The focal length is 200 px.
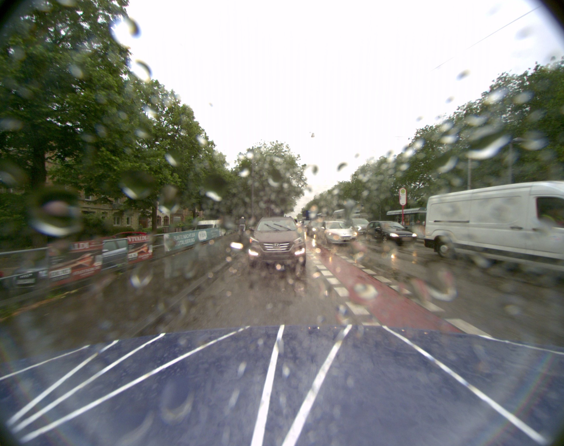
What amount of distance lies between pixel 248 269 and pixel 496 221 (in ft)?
24.3

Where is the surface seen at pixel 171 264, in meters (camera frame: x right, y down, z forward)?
(-4.51, 1.69, 8.16)

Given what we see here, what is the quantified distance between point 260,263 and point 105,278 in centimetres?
397

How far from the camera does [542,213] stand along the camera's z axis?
4.85 m

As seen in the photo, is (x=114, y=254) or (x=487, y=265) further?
(x=114, y=254)

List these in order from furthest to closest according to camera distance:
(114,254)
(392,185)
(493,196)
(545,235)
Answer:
(392,185) > (114,254) > (493,196) > (545,235)

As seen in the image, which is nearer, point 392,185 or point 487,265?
point 487,265

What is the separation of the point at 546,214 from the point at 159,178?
1637 cm

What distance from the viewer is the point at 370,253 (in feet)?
30.6

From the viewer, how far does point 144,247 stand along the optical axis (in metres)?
6.63

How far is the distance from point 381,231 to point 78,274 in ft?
43.0

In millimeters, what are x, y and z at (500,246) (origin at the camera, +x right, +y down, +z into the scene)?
(6035, 665, 5477)

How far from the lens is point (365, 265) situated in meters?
6.92

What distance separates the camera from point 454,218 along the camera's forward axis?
22.8 feet

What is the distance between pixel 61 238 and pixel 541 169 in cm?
4755

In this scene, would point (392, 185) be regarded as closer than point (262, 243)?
No

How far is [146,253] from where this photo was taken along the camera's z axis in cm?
672

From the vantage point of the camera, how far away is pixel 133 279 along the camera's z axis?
5416 millimetres

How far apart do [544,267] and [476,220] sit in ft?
6.30

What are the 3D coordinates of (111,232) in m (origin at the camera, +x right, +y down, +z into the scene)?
(-19.51, 1.09, 22.84)

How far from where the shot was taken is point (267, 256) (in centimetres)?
576

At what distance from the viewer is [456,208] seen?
6896 mm

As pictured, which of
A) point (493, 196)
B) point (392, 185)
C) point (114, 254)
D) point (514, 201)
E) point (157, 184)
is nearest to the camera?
point (514, 201)
